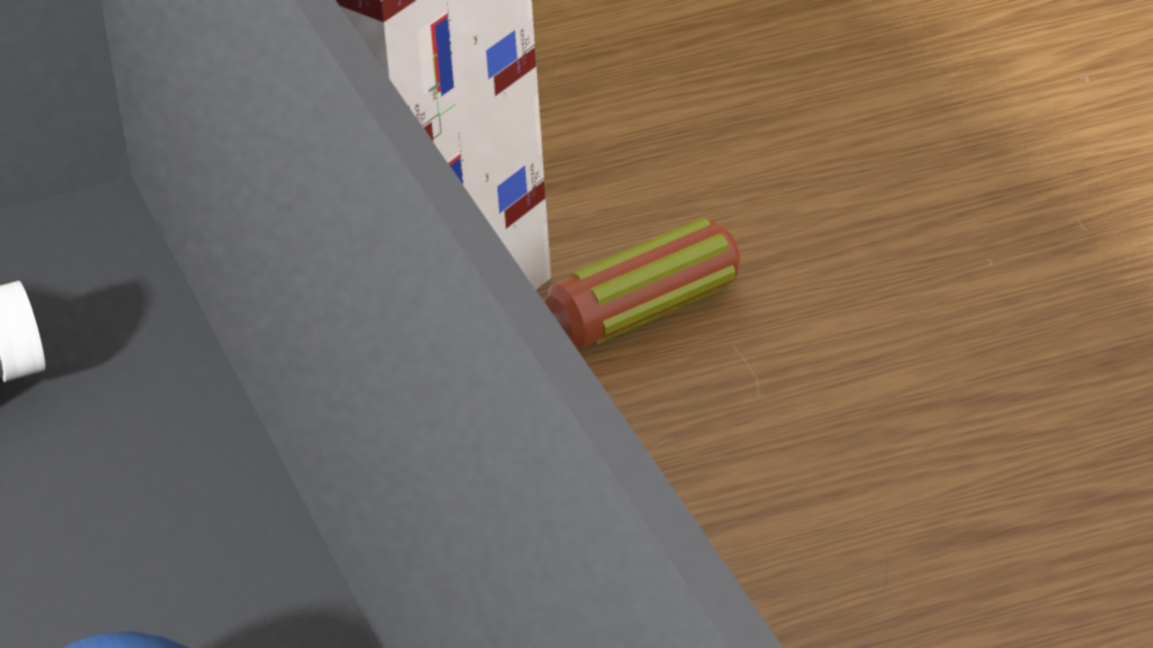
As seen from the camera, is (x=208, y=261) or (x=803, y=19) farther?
(x=803, y=19)

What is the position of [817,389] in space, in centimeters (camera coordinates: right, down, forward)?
(7.8, 2.1, 94.3)

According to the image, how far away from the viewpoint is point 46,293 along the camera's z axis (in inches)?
39.40

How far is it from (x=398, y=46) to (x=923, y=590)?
8.90 inches

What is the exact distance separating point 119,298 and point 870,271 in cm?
25.5

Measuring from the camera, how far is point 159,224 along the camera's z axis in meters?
1.025

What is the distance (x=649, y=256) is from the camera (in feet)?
3.168

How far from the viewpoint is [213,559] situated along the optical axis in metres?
0.888

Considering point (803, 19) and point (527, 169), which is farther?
point (803, 19)

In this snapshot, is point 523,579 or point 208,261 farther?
point 208,261

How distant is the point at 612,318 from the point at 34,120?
0.738 feet

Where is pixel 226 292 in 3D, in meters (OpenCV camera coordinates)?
(-0.112, -0.010, 0.935)

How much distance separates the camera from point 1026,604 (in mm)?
858

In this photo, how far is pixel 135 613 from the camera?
2.856ft

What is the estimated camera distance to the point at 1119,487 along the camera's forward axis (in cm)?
89.7

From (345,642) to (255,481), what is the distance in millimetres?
81

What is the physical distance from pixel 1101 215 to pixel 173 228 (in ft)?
1.045

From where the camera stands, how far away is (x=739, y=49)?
1108 millimetres

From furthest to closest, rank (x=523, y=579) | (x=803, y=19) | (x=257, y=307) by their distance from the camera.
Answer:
1. (x=803, y=19)
2. (x=257, y=307)
3. (x=523, y=579)

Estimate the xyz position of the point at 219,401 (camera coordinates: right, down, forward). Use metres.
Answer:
(-0.116, 0.025, 0.949)

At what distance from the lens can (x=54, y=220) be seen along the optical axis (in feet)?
3.396

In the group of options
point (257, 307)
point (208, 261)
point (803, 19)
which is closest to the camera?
point (257, 307)

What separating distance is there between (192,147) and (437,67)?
0.083 metres
